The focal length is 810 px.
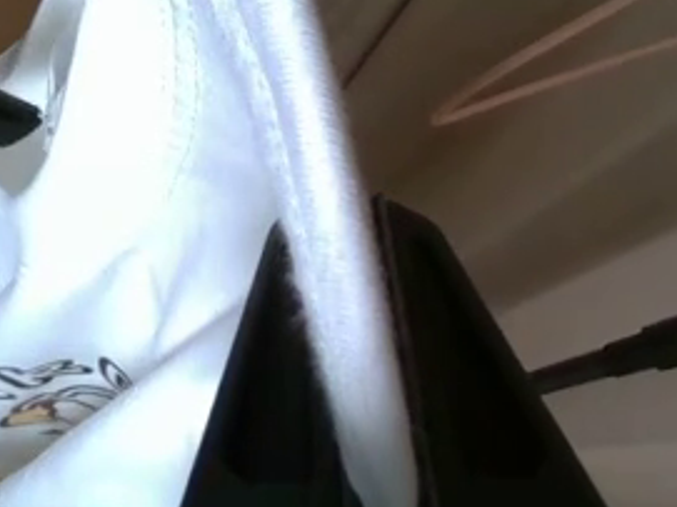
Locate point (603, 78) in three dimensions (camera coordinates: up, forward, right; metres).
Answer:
(0.190, 0.889, 0.287)

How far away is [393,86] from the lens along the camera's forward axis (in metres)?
1.179

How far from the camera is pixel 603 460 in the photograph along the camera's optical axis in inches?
46.55

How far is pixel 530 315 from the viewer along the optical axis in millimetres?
1183

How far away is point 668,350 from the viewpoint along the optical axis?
551mm

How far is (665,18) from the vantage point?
0.790 m

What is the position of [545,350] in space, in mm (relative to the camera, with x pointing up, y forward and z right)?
(-144, 1184, 301)

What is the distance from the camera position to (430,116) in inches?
44.64

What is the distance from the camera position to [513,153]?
105.5 cm

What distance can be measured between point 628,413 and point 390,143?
1.710 feet

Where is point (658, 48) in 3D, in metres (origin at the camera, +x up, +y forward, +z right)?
(0.199, 0.795, 0.310)

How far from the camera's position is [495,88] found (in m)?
1.025

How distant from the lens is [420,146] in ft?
3.950
